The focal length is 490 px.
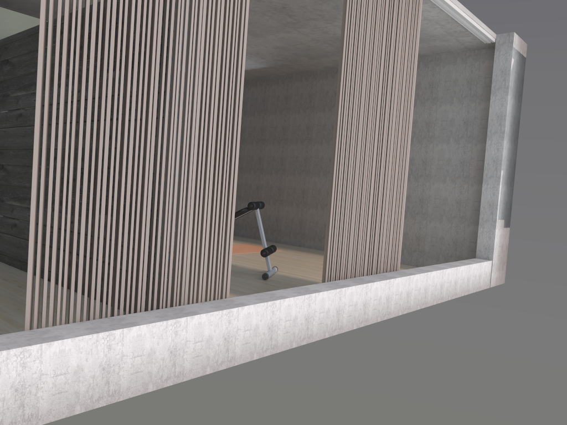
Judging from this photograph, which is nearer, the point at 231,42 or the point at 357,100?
the point at 231,42

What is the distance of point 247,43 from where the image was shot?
646 centimetres

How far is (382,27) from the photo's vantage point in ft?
12.4

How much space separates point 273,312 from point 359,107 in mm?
1726

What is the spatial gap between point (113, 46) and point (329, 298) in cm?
195

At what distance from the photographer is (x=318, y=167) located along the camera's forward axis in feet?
24.9

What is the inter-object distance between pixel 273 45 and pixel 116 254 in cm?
484

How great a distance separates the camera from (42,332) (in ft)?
6.34

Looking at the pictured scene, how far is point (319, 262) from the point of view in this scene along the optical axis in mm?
6279

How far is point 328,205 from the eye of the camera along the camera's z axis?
138 inches

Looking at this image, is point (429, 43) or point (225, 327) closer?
point (225, 327)

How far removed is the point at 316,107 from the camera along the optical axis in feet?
25.0

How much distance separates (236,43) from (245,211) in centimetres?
239

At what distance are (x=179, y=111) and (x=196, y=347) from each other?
115 centimetres

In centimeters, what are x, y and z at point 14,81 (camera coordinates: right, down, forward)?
(-249, -122, 455)

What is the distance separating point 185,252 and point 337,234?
4.46ft

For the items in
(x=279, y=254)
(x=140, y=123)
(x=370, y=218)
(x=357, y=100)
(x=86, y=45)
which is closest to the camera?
(x=86, y=45)

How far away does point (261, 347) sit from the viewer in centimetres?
272

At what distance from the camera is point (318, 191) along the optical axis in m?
7.58

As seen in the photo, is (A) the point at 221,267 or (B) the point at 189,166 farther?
(A) the point at 221,267

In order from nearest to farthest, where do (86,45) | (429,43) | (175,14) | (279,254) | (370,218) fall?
1. (86,45)
2. (175,14)
3. (370,218)
4. (429,43)
5. (279,254)

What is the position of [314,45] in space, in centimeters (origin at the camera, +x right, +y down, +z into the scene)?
(39, -215, 630)

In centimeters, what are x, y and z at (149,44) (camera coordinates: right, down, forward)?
(-63, -80, 233)
